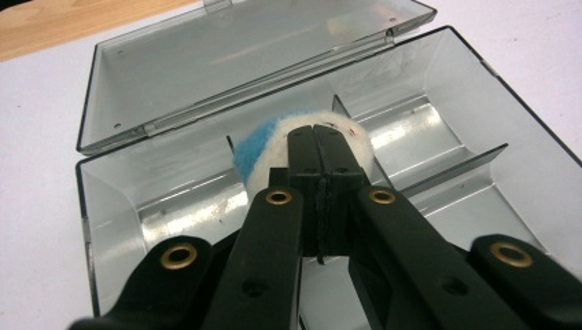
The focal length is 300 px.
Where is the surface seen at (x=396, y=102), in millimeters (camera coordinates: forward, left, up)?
(178, -63, 38)

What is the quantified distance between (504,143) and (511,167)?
1.5cm

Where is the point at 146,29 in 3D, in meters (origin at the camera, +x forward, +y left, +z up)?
(0.221, 0.108, 0.101)

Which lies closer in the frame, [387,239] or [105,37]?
[387,239]

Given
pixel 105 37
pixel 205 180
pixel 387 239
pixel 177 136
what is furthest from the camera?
pixel 105 37

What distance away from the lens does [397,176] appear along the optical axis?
160mm

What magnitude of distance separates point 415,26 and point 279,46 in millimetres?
95

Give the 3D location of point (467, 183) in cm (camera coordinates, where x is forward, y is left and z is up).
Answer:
(15.4, -9.2, -0.9)

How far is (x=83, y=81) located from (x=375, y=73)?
0.194m

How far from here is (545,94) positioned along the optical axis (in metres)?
0.180

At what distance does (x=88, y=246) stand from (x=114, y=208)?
0.030 m

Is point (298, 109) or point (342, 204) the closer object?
point (342, 204)

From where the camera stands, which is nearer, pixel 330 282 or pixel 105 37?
pixel 330 282

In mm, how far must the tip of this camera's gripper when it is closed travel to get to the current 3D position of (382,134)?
81

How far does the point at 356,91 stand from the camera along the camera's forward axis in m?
0.161

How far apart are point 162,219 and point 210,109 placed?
2.62 inches

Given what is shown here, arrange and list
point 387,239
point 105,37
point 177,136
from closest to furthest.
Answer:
1. point 387,239
2. point 177,136
3. point 105,37

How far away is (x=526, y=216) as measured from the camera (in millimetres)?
143

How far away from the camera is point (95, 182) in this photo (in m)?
0.128

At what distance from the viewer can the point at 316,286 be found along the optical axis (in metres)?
0.139

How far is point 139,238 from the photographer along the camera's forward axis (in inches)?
5.79

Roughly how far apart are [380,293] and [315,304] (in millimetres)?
78

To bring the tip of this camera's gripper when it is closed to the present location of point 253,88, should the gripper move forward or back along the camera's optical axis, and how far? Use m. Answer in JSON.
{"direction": "forward", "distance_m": 0.027}

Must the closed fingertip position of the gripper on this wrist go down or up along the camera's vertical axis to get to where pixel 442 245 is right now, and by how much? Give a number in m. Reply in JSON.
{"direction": "down", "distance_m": 0.021}

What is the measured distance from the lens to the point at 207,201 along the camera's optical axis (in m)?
0.159

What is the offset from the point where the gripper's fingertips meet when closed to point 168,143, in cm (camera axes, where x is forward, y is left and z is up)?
(2.9, 6.1, 0.5)

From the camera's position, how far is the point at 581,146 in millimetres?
164
